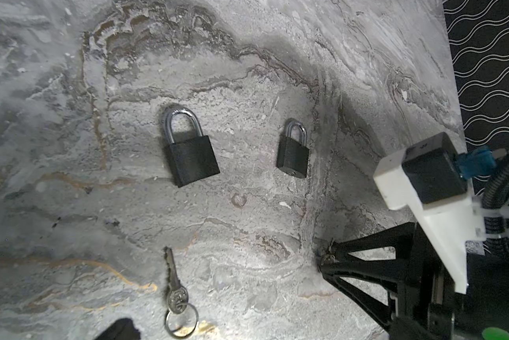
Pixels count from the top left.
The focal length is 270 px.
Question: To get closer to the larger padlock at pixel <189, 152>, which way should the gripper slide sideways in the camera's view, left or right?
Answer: Left

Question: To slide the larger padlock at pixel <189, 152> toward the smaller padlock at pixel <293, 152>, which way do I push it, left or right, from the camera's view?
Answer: Right

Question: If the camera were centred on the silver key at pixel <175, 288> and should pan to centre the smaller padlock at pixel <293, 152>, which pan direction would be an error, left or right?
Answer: Left

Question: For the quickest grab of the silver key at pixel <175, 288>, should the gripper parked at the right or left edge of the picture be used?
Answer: Left

